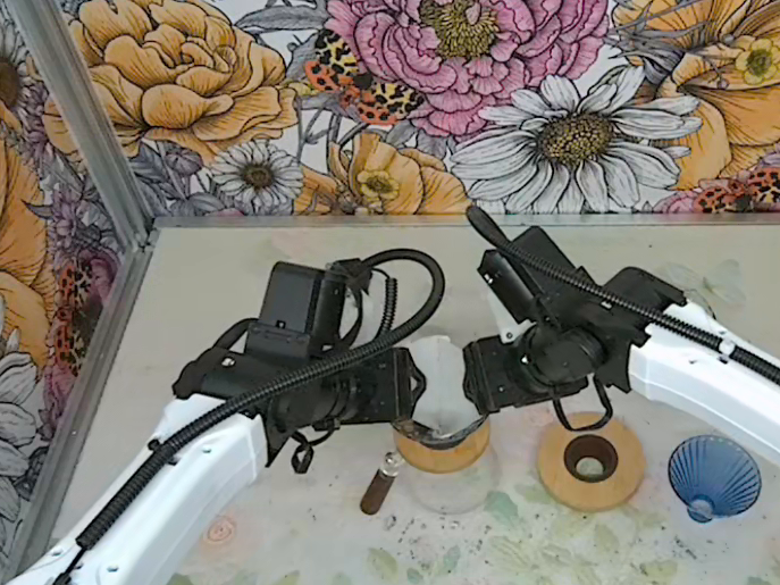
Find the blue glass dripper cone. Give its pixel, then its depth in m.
(709, 490), 0.950 m
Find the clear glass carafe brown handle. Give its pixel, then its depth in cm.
(439, 482), 96.6 cm
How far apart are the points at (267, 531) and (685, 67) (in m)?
0.745
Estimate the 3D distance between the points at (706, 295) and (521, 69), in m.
0.385
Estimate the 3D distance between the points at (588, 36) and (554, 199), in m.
0.272
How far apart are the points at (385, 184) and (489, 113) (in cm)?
19.6
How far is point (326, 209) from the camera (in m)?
1.276
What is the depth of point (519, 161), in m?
1.204
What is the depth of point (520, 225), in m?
1.272
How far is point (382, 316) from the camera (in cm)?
71.1
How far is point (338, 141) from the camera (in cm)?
117.9
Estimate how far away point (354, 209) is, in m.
1.276
